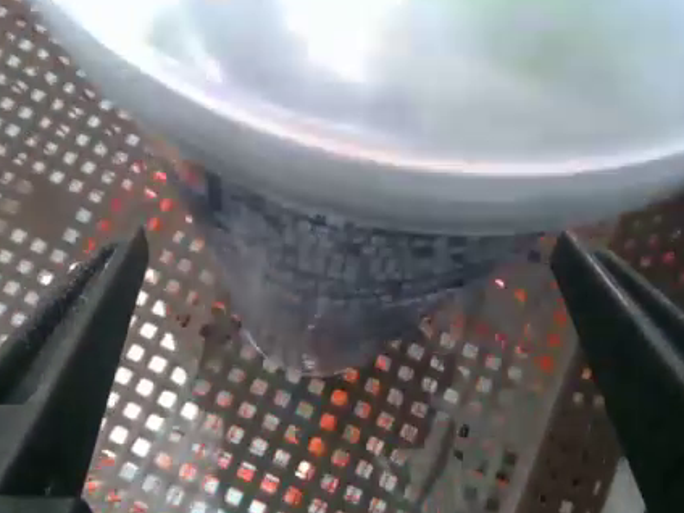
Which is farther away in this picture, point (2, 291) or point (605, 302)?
Point (2, 291).
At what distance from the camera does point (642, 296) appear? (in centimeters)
10.6 cm.
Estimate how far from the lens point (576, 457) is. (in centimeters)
21.5 cm.
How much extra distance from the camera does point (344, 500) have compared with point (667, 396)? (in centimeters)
12.7 cm.
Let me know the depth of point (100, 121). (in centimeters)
24.4 cm.
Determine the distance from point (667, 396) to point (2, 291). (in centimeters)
24.1 cm.
